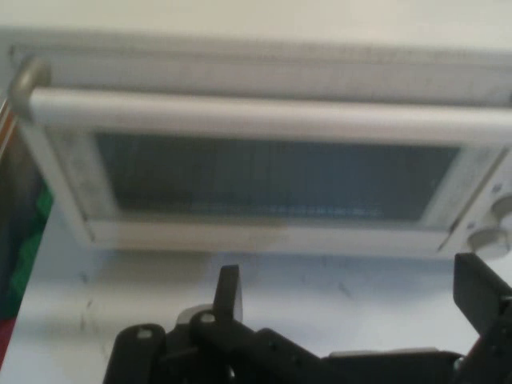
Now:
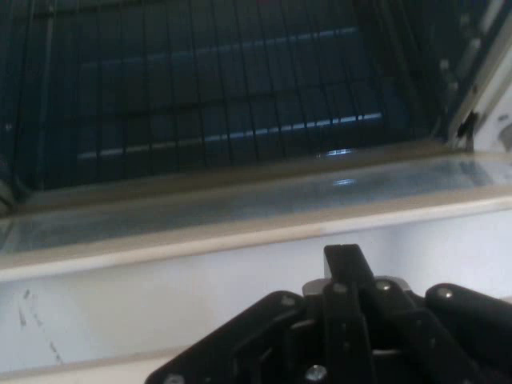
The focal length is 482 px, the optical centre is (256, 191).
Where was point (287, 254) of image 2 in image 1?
[295, 301]
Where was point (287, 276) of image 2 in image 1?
[293, 317]
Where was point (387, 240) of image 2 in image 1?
[373, 304]
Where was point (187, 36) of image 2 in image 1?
hidden
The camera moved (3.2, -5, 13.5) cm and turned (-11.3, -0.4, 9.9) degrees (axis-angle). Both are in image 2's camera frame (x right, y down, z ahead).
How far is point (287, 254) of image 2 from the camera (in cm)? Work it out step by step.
In image 1: (295, 301)
Lens distortion: small
Corrected for the turn = (295, 301) rotated by (11.3, 0.4, -9.9) degrees = (307, 196)
Parallax in y = 196 - 254 = -58 px
Pixels from centre = 196 - 191 = 5 px
Depth = (focal length * move down - pixels from centre * move ahead) / parallax = (482 * (-5) - 5 * 13.5) / (-58) = (-2410 - 67.5) / (-58) = -2477.5 / (-58) = 42.7 cm
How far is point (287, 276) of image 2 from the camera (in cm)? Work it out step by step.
In image 1: (293, 317)
Lens distortion: small
Corrected for the turn = (293, 317) rotated by (11.3, 0.4, -9.9) degrees = (308, 212)
Parallax in y = 212 - 276 = -64 px
Pixels from centre = 212 - 191 = 21 px
Depth = (focal length * move down - pixels from centre * move ahead) / parallax = (482 * (-5) - 21 * 13.5) / (-64) = (-2410 - 283.5) / (-64) = -2693.5 / (-64) = 42.1 cm
